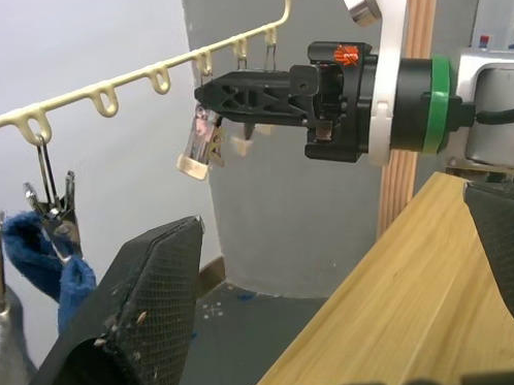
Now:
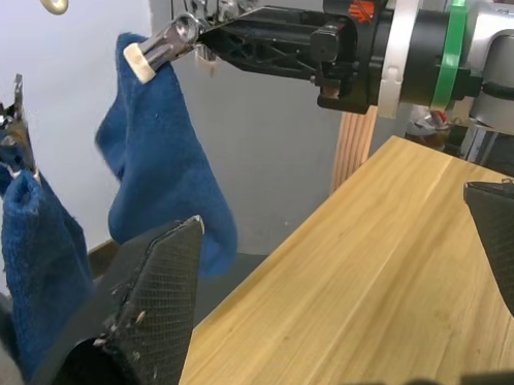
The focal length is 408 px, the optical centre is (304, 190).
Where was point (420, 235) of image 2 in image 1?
[475, 271]
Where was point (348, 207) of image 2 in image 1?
[399, 248]
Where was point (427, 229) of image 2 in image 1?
[481, 264]
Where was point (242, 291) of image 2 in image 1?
[303, 339]
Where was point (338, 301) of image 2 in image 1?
[399, 344]
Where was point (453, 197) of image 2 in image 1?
hidden
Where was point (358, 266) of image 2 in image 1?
[415, 307]
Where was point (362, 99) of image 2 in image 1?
moved
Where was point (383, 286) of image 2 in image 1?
[443, 326]
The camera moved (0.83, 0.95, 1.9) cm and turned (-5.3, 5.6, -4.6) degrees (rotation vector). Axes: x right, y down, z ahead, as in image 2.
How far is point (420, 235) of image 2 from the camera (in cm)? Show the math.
In image 1: (475, 271)
Lens distortion: small
Corrected for the turn = (475, 271) rotated by (5.3, -5.6, 4.6) degrees = (423, 241)
Disparity in y = 241 - 235 = 6 px, too small to triangulate
Depth ≈ 41.9 cm
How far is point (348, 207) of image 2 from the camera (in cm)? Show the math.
In image 1: (399, 248)
Lens distortion: small
Corrected for the turn = (399, 248) rotated by (5.3, -5.6, 4.6) degrees = (354, 215)
Disparity in y = 215 - 207 = 8 px, too small to triangulate
Depth ≈ 44.6 cm
